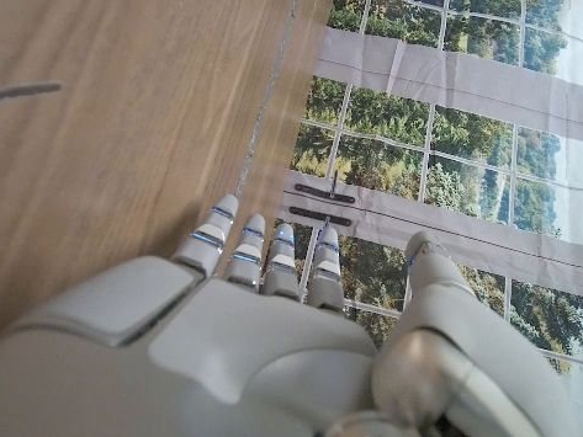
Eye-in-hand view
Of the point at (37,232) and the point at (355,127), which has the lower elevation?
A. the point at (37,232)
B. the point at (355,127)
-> A
